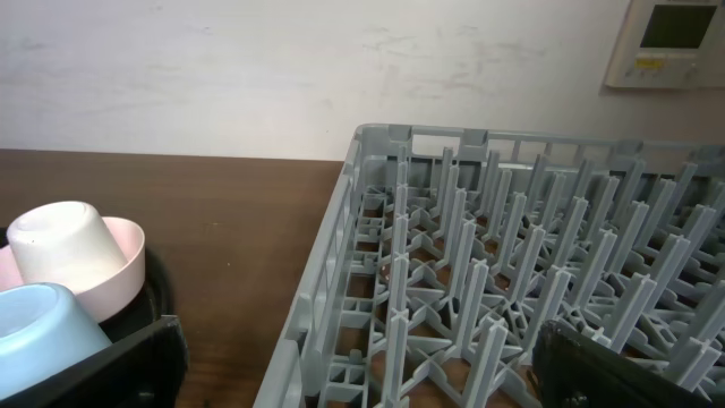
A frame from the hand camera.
How far are the fingers' ends from the small white cup at 66,251? Report lengths in cm.
The gap is 28.8 cm.
